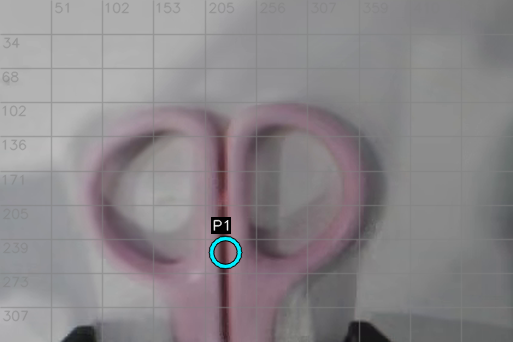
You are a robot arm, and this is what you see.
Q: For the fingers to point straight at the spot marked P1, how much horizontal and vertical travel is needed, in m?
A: right 0.002 m, up 0.019 m
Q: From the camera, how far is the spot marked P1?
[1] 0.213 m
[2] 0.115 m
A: [2]
